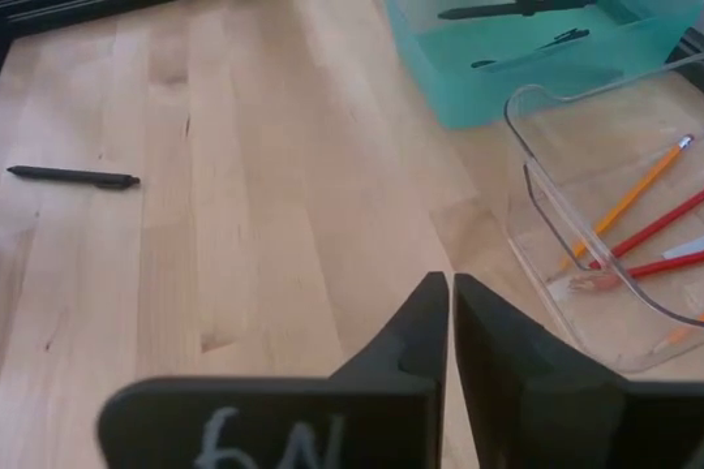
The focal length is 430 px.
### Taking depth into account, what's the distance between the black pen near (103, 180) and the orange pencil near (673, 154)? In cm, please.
49.3 cm.

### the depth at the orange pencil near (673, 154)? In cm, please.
34.4 cm.

